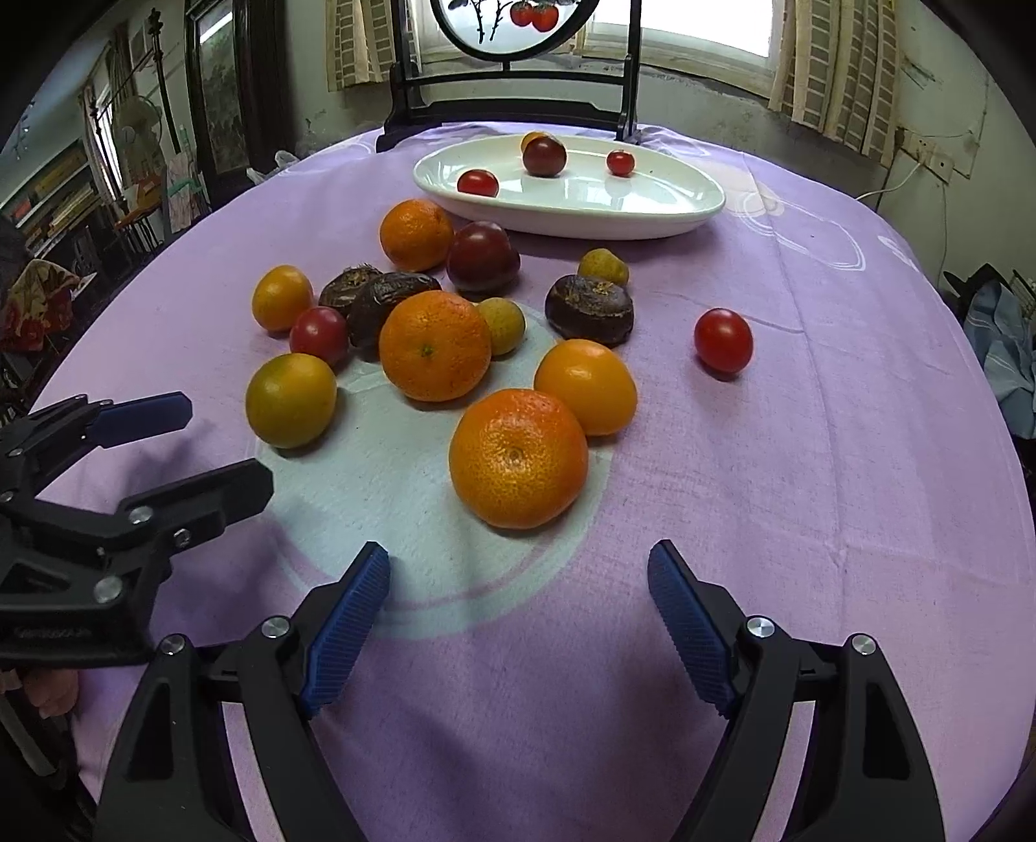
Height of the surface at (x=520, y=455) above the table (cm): 3
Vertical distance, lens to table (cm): 12
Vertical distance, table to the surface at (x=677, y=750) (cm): 0
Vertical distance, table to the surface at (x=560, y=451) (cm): 3
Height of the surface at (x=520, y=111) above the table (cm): 4
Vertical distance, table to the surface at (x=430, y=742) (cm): 0
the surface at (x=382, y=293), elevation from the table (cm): 3
